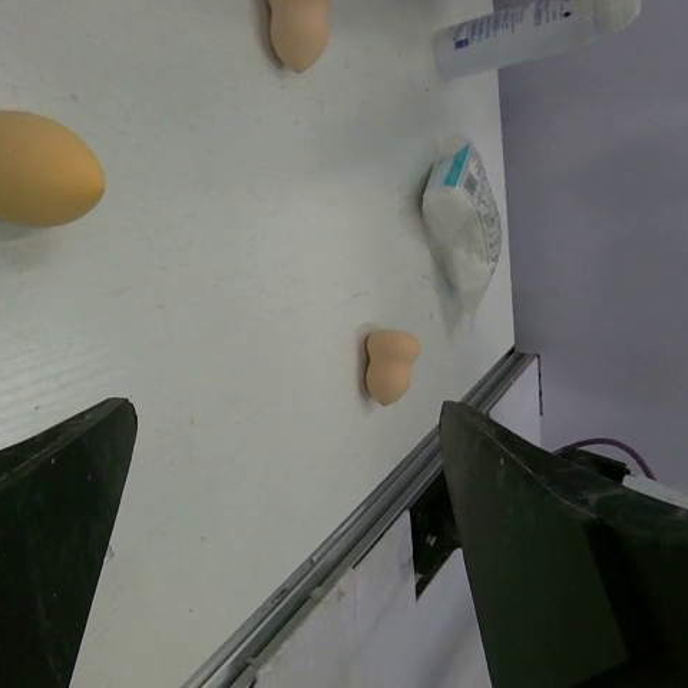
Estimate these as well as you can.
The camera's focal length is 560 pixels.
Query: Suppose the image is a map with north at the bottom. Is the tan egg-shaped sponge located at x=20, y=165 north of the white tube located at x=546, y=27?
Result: Yes
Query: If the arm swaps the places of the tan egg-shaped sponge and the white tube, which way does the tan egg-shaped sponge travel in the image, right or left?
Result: Right
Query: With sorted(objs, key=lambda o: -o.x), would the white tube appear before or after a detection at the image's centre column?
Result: Before
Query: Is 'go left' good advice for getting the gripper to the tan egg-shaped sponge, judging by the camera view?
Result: Yes
